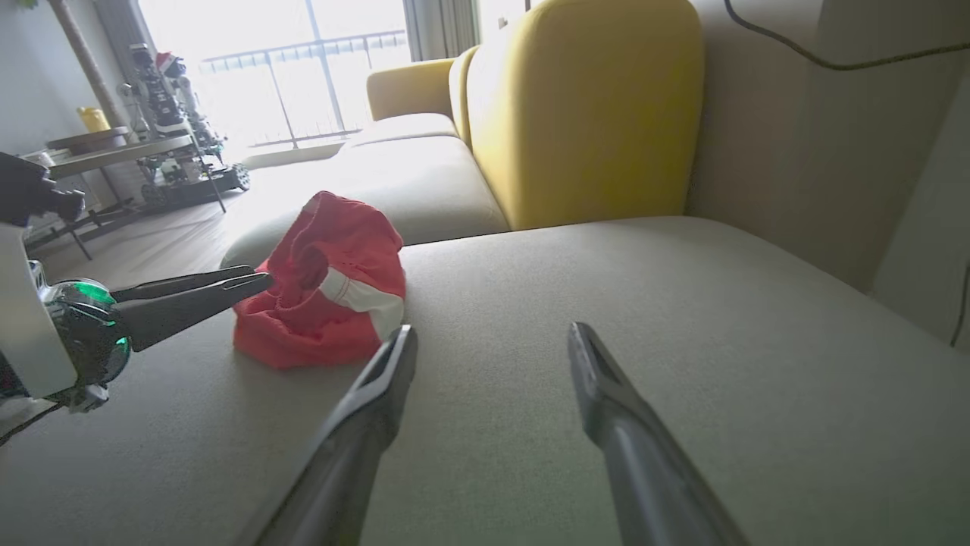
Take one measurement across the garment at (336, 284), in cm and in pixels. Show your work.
Physical size ≈ 15.0 cm
Opposite edges: (274, 366), (386, 220)
Size in pixels = sqrt((386 - 274)^2 + (366 - 220)^2) = 184 px
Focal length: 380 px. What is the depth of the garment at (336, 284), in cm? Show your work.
Distance = focal length * physical size / size in pixels = 380 * 15.0 / 184 = 31.0 cm
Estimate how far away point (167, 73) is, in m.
2.269
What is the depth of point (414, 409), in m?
0.251
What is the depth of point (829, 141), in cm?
43.4
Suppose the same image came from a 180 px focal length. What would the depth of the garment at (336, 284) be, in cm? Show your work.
Distance = focal length * physical size / size in pixels = 180 * 15.0 / 184 = 14.7 cm
